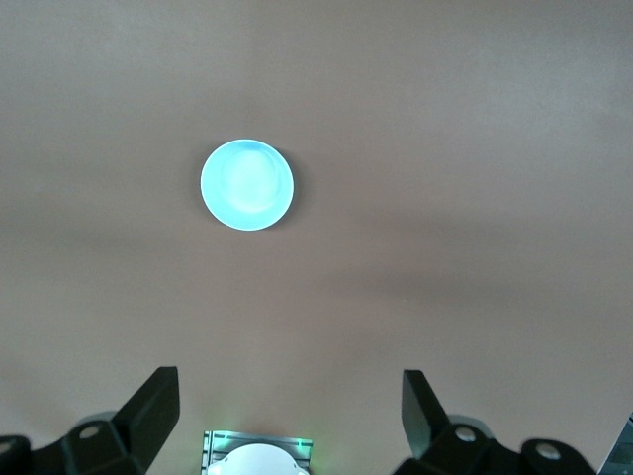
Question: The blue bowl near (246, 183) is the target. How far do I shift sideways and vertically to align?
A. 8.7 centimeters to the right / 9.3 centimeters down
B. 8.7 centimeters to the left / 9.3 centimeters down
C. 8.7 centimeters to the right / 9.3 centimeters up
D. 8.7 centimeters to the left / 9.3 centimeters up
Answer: D

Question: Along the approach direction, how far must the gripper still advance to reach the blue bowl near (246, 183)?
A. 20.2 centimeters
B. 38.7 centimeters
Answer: B

